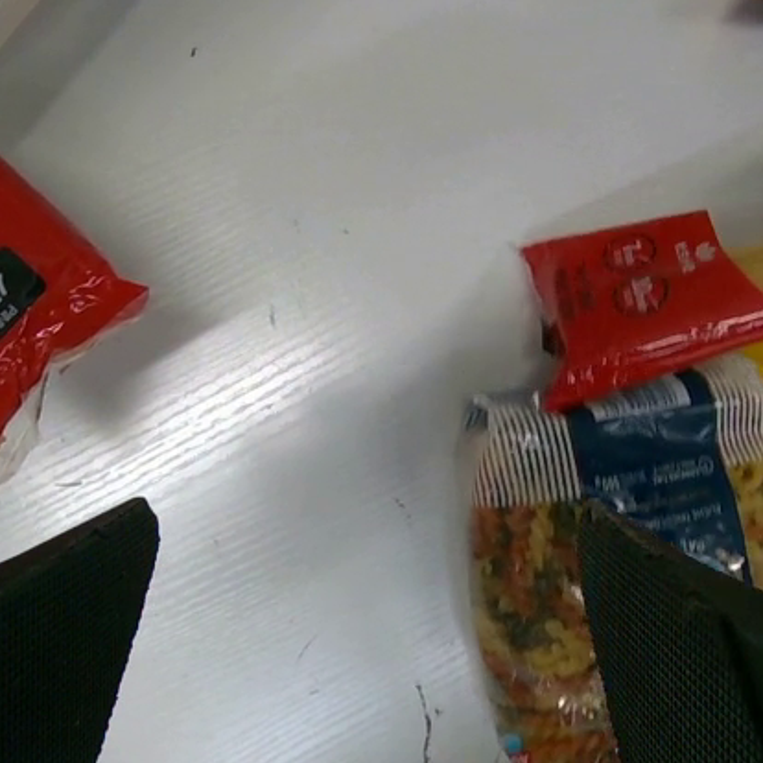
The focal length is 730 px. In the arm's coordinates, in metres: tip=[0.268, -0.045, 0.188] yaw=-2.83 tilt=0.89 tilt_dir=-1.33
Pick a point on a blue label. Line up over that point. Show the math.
Blue label: pixel (645, 443)
Spot straight below the gripper: (343, 467)
Gap right in the picture: about 0.115 m
Gap up in the picture: about 0.012 m
Picture right, in the arm's axes = (cos(yaw), sin(yaw)) = (cos(-2.83), sin(-2.83)) = (-0.952, -0.307)
Picture up, in the arm's axes = (-sin(yaw), cos(yaw)) = (0.307, -0.952)
Move = gap right * picture right + gap up * picture up = 0.115 * (-0.952, -0.307) + 0.012 * (0.307, -0.952) = (-0.106, -0.047) m
Target = tip + move = (0.268, -0.045) + (-0.106, -0.047) = (0.162, -0.092) m
Length of the move = sqrt((-0.106)^2 + (-0.047)^2) = 0.116 m
Lined up before the move (within 0.02 m)? 0.116 >= 0.02, so no
